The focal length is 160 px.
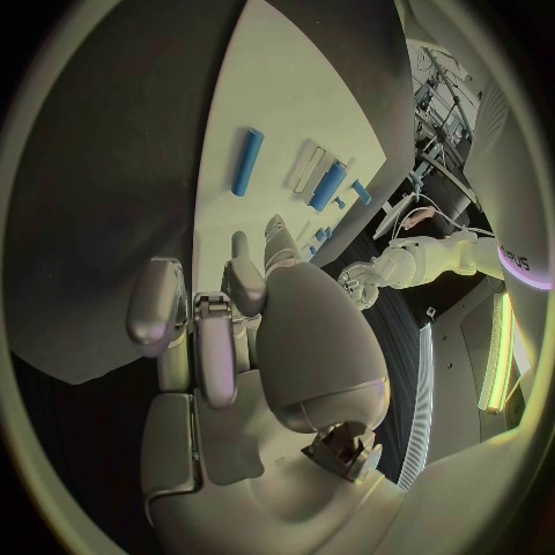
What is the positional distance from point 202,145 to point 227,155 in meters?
0.02

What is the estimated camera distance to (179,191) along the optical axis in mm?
115

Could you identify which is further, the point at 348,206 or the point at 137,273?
the point at 348,206

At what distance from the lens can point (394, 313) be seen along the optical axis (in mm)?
1854

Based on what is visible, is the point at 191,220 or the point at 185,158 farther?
the point at 191,220

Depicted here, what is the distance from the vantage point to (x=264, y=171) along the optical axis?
0.493 ft

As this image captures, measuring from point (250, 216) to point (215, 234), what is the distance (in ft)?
0.16

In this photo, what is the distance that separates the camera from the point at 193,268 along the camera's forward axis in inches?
7.77

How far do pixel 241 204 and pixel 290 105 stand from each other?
0.320 ft

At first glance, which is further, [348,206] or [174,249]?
[348,206]

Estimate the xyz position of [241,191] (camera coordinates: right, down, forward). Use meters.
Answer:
(-0.030, -0.063, 0.134)

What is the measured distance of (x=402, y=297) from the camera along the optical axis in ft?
7.25

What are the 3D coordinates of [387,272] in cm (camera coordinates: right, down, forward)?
(29.6, -0.9, 33.9)

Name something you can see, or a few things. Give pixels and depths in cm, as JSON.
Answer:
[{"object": "rod", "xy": [246, 160], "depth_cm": 11.4}]

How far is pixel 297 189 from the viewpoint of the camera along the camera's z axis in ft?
0.61

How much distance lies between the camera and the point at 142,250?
12.7 cm

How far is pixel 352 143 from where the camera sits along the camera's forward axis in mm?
183

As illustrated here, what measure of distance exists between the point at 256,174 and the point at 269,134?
36 mm
